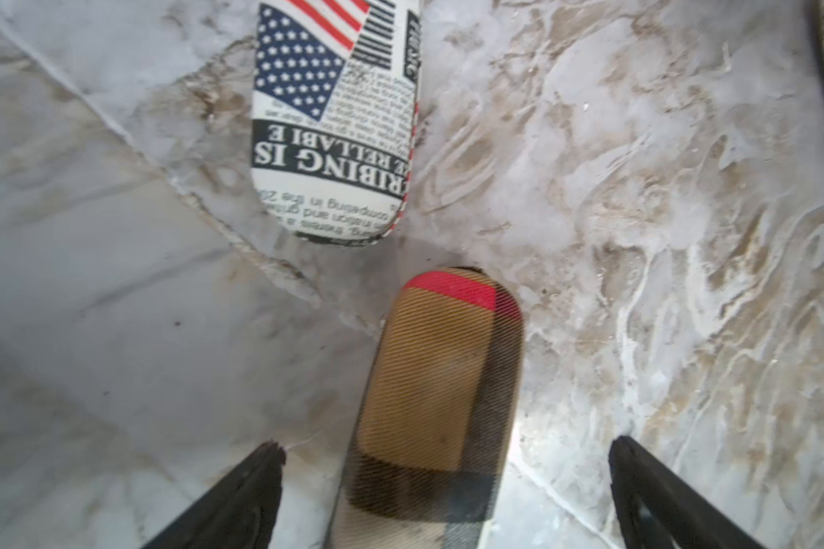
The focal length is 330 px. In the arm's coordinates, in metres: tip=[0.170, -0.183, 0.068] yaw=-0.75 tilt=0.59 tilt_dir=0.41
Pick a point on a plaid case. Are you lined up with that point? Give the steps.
Plaid case: at (424, 463)
Spot straight below the gripper: (426, 423)
Offset right in the image ~ 0.000 m
Offset up in the image ~ -0.013 m
Image right, in the arm's axes = (cos(yaw), sin(yaw)) = (cos(-0.75), sin(-0.75)) = (0.732, -0.682)
Image up, in the arm's axes = (-sin(yaw), cos(yaw)) = (0.682, 0.732)
Move = offset right * image right + offset up * image up = 0.000 * (0.732, -0.682) + (-0.013) * (0.682, 0.732) = (-0.009, -0.010) m
Goal = tip + move = (0.170, -0.183) + (-0.009, -0.010) = (0.161, -0.193) m
Distance to move = sqrt((-0.009)**2 + (-0.010)**2) = 0.013 m
Lined up (within 0.02 m)? 0.013 < 0.02, so yes
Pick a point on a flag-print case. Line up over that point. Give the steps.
Flag-print case: at (338, 11)
Spot straight below the gripper: (426, 423)
Offset right in the image ~ -0.032 m
Offset up in the image ~ 0.143 m
Image right, in the arm's axes = (cos(yaw), sin(yaw)) = (cos(-0.75), sin(-0.75)) = (0.732, -0.682)
Image up, in the arm's axes = (-sin(yaw), cos(yaw)) = (0.682, 0.732)
Move = offset right * image right + offset up * image up = -0.032 * (0.732, -0.682) + 0.143 * (0.682, 0.732) = (0.074, 0.127) m
Goal = tip + move = (0.170, -0.183) + (0.074, 0.127) = (0.244, -0.056) m
Distance to move = sqrt(0.074**2 + 0.127**2) = 0.147 m
Lined up already (within 0.02 m)? 0.147 >= 0.02, so no
